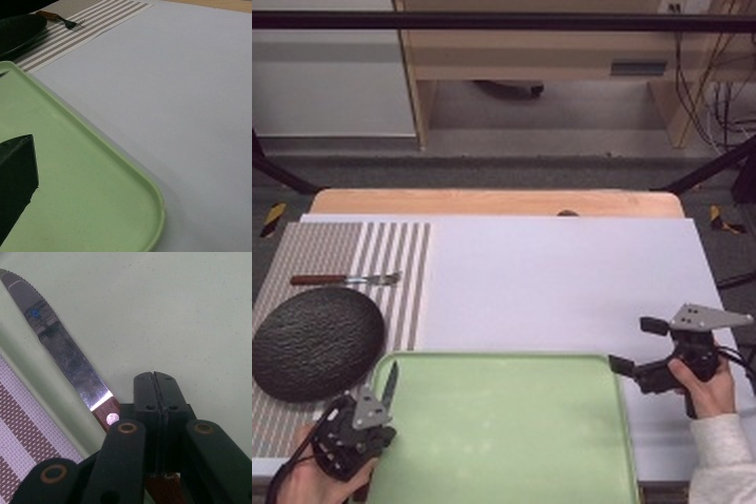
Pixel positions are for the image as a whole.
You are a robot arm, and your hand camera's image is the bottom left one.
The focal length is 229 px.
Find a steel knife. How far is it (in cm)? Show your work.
Pixel: (58, 347)
Opposite edges: (48, 351), (69, 336)
Size in the image = sqrt((69 - 48)^2 + (351 - 336)^2) = 26 px
Actual size ≈ 1.4 cm
Distance from the camera = focal length * actual size / size in the image = 229 * 1.4 / 26 = 12.3 cm
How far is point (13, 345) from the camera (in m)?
0.121
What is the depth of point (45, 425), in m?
0.117
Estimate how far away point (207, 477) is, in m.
0.056
